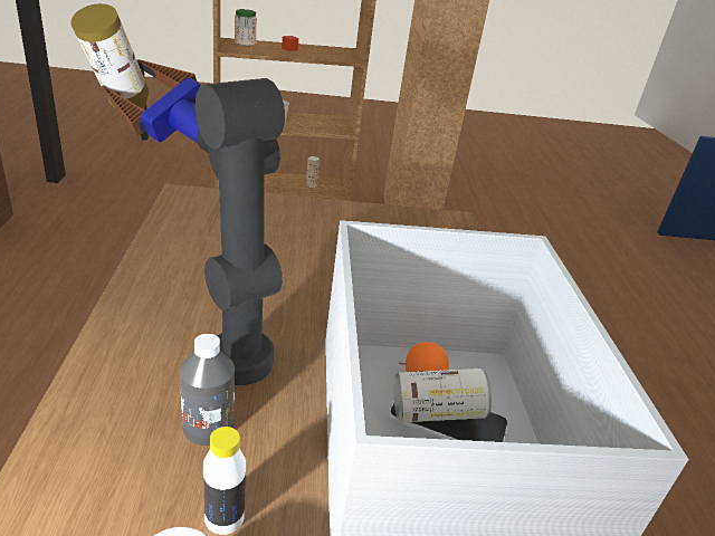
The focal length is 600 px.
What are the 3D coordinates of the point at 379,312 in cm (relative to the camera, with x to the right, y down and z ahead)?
(3.3, 6.8, 93.2)

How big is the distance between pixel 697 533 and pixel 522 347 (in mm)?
1327

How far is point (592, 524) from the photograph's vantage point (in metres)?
0.597

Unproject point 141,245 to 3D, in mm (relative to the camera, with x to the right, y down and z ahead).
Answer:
(-414, -44, 1138)

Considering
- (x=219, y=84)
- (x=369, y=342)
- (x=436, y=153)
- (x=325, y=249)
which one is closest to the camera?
(x=219, y=84)

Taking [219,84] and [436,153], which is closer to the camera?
[219,84]

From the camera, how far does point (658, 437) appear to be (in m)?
0.580

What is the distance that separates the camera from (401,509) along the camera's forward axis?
56.9cm

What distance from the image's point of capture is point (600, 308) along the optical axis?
9.013 ft

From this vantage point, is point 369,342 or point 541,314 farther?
point 369,342

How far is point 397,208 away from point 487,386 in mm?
676

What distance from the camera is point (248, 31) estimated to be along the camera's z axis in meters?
2.348

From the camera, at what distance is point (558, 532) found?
0.601 metres

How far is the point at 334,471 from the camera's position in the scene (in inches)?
26.71

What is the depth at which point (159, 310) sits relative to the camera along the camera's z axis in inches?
38.52

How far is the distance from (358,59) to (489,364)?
68.76 inches

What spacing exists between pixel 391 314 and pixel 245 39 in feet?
5.888
